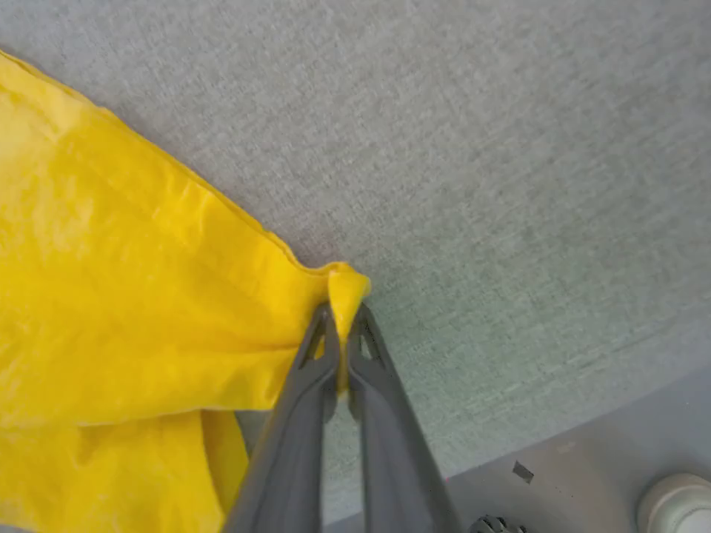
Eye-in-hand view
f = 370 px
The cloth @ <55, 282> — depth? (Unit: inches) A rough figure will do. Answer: The range from the camera to the cloth @ <55, 282> is 4 inches.
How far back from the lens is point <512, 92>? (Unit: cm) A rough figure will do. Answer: From the viewpoint of this photo, point <512, 92> is 9 centimetres away.
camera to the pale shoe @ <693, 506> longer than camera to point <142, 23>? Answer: yep
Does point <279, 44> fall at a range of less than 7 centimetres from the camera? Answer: nope
